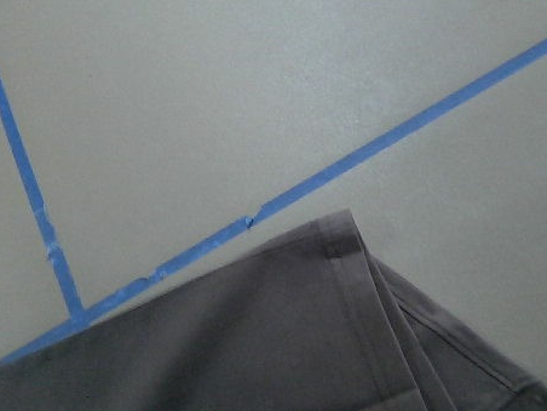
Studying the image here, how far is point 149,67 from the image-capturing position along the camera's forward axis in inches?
17.90

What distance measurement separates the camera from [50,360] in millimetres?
361

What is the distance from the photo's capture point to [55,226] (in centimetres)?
40.8

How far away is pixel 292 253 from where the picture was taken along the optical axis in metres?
0.352

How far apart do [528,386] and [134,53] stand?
375 mm

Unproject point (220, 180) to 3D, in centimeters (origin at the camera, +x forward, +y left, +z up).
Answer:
(39.0, 3.6, 1.8)

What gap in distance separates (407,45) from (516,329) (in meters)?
0.214

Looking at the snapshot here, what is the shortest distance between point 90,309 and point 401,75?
265 millimetres

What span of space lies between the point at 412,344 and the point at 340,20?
0.251m

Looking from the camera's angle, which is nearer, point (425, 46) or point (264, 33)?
point (425, 46)

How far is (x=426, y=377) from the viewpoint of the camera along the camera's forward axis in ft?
0.985

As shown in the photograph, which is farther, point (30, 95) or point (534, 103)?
point (30, 95)

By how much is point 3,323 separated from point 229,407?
0.564 feet

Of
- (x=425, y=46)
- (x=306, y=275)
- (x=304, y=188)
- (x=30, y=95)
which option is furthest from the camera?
(x=30, y=95)

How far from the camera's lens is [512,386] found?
0.287 m

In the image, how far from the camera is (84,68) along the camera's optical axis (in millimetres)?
471

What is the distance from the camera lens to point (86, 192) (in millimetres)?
414

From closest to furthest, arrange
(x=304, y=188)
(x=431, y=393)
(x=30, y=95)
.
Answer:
(x=431, y=393)
(x=304, y=188)
(x=30, y=95)

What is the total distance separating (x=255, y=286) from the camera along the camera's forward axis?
1.142 ft

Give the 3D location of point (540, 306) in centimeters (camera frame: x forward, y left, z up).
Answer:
(30.4, -15.0, -5.6)

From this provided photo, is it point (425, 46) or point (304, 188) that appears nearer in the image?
point (304, 188)

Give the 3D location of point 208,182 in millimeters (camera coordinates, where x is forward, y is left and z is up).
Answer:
(392, 45, 16)

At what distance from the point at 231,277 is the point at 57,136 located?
19.6 centimetres
